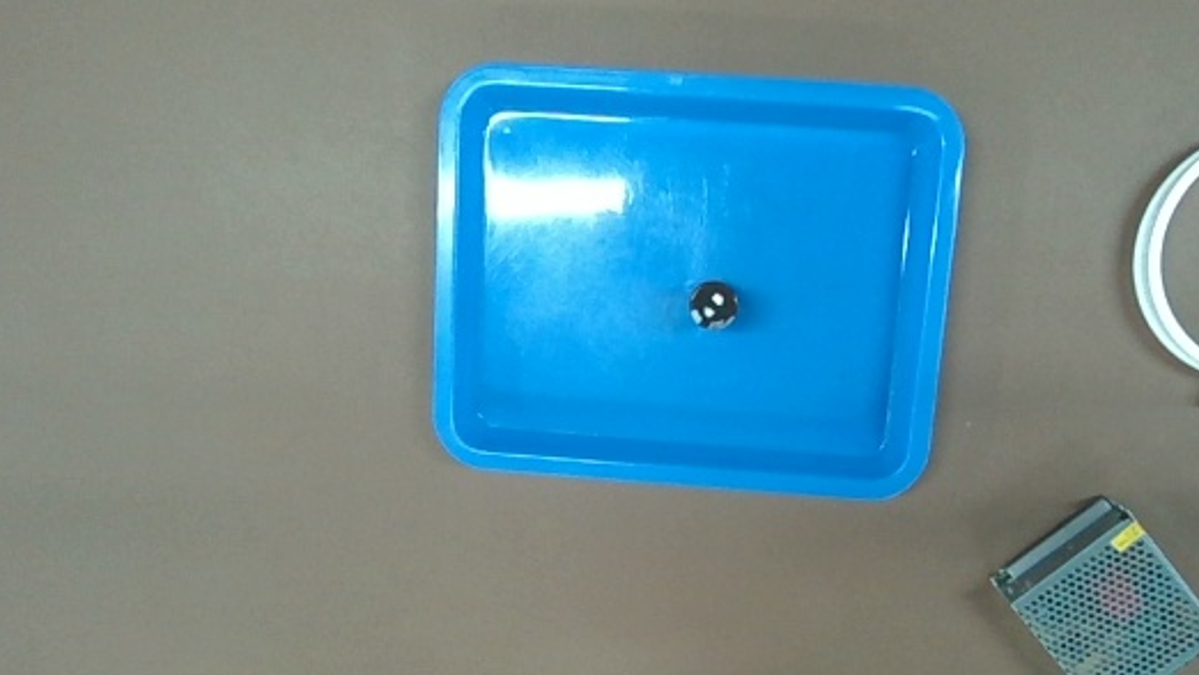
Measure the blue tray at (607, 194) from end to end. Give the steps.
Real size ≈ 33.7 cm
Opposite edges: (437, 259), (948, 297)
Size in pixels = sqrt((948 - 437)^2 + (297 - 259)^2) = 512 px
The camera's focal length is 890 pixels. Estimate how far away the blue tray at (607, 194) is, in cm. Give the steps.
Distance from the camera = focal length * real size / size in pixels = 890 * 33.7 / 512 = 58.6 cm
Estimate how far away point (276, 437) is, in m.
0.642
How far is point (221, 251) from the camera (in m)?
0.619
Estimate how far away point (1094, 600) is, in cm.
59.7
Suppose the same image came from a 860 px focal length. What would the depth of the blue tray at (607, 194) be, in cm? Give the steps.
Distance from the camera = focal length * real size / size in pixels = 860 * 33.7 / 512 = 56.6 cm
